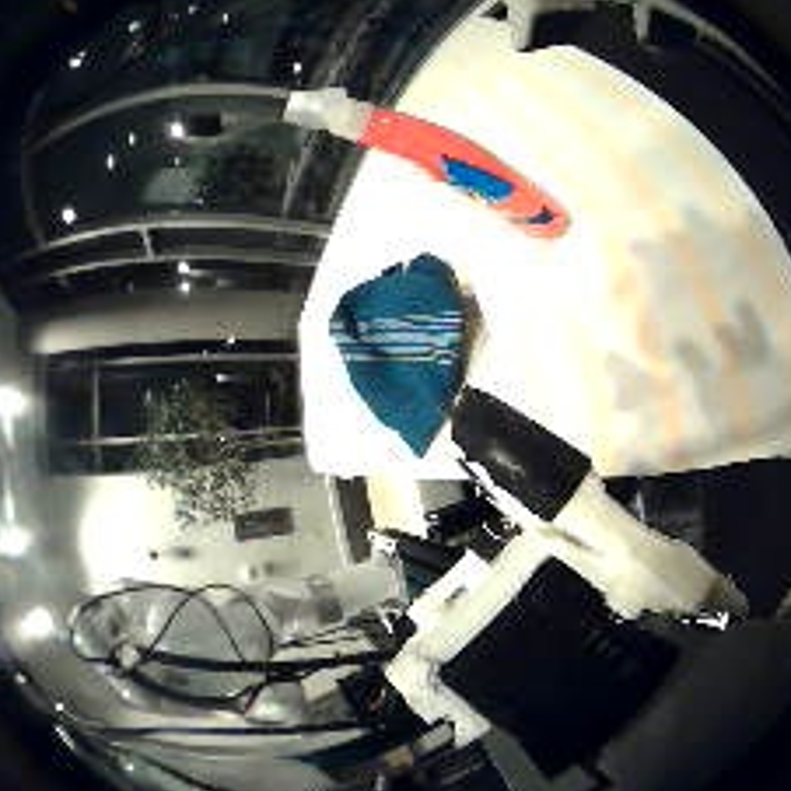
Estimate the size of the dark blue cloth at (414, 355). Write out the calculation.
Actual size ~ 23.0 cm
Edge pixels: (379, 277), (443, 418)
Size in pixels = sqrt((443 - 379)**2 + (418 - 277)**2) = 155 px
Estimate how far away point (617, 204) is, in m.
0.172
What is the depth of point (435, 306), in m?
0.314
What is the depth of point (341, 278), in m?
0.860
